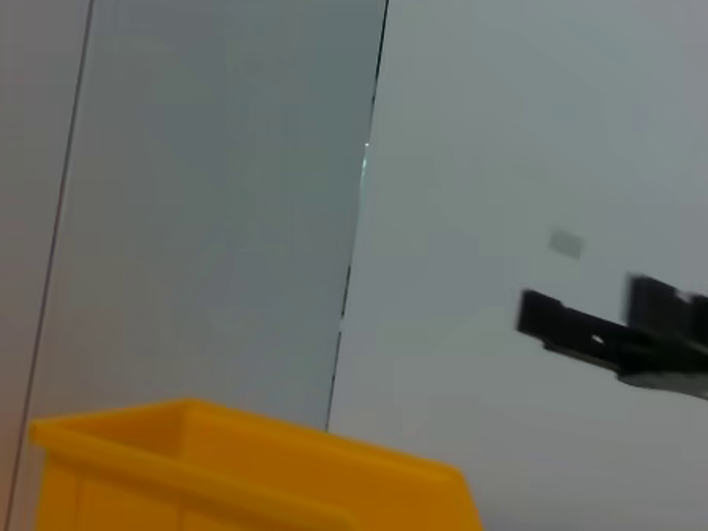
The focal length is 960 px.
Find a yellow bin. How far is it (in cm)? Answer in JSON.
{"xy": [252, 487], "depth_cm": 43.0}
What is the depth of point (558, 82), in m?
0.90
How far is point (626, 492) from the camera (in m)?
0.86
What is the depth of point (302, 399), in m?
0.87
